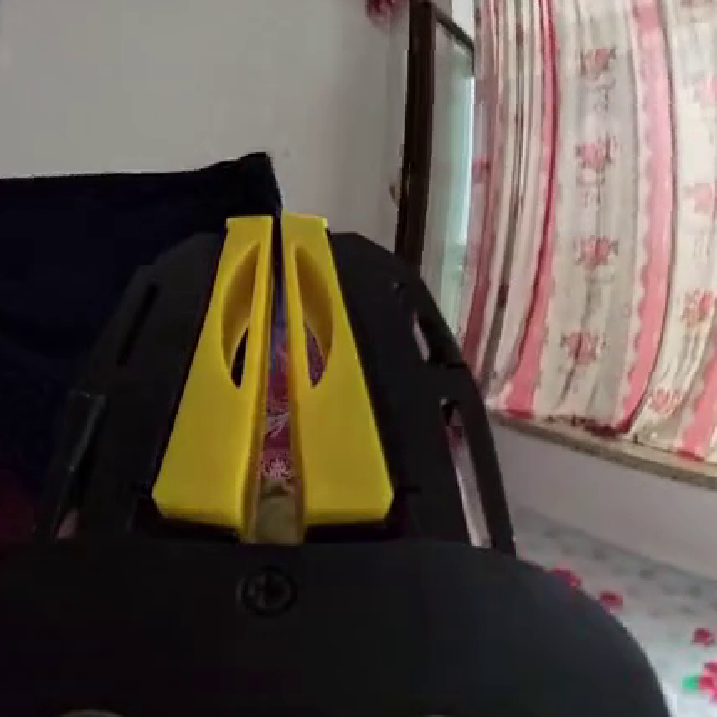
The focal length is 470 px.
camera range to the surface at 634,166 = 144.2 centimeters
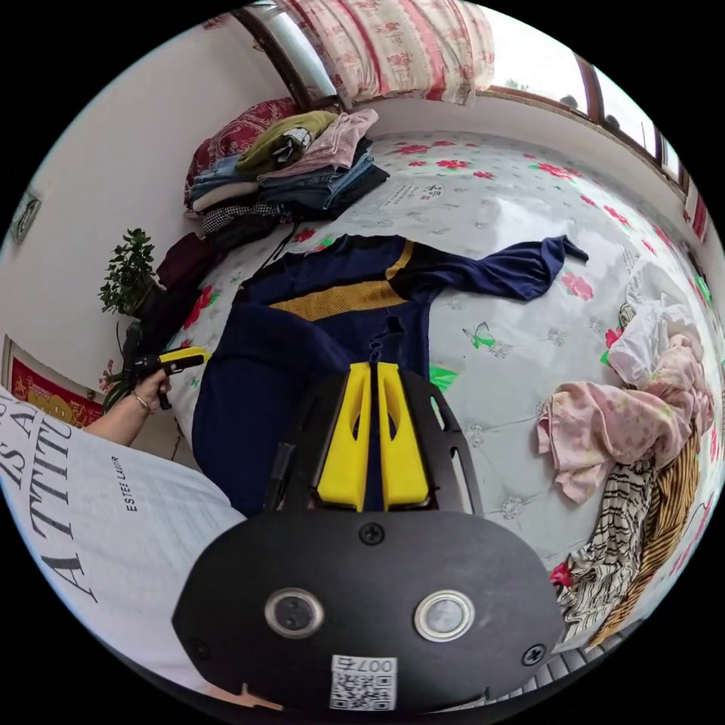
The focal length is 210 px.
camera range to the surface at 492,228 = 40.5 centimeters
